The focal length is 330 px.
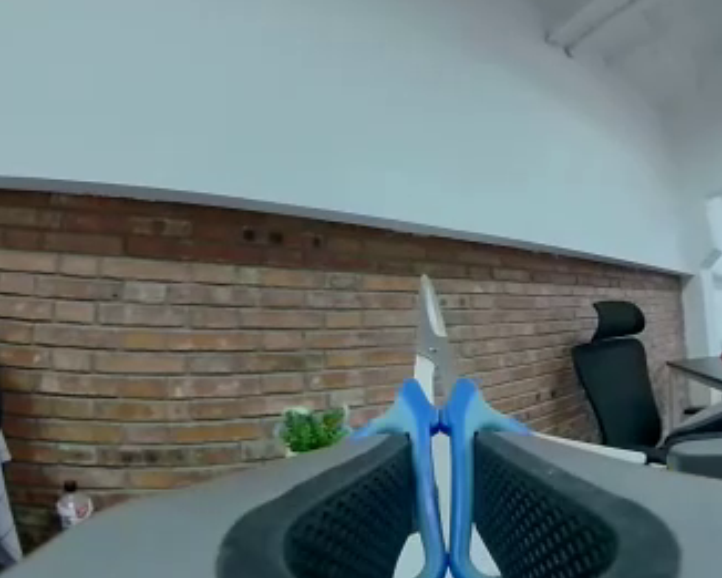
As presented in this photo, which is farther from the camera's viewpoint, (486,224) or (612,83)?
(612,83)

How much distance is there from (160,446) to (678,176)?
415.2 cm

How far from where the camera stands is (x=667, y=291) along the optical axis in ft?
6.631

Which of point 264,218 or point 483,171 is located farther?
point 483,171

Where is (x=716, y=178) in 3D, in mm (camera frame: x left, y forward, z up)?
(-3296, 1925, 1054)

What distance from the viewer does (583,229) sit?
138.4cm

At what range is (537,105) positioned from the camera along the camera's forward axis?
4.513ft

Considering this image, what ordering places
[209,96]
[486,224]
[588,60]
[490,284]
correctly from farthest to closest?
[588,60], [490,284], [486,224], [209,96]

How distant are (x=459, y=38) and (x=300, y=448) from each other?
1.679 metres

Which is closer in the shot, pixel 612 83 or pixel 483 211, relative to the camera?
pixel 483 211

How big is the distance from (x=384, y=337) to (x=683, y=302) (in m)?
2.991

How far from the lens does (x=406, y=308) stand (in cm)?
113.8

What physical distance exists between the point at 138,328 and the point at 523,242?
52.55 inches

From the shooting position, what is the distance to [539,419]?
1.287 m

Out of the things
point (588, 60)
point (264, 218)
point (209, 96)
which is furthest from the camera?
point (588, 60)

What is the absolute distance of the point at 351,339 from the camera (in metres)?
1.053

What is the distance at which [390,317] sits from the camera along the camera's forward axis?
1.110 meters

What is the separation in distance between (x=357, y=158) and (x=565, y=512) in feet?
3.362

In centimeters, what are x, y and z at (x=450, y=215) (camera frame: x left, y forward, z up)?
(-29.8, 108.1, 25.0)

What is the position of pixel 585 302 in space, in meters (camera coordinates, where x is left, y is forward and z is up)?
(-1.200, 1.531, -0.085)

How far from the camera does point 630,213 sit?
161.9cm

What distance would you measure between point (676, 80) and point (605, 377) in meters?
3.326

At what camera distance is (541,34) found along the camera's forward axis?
1542 mm
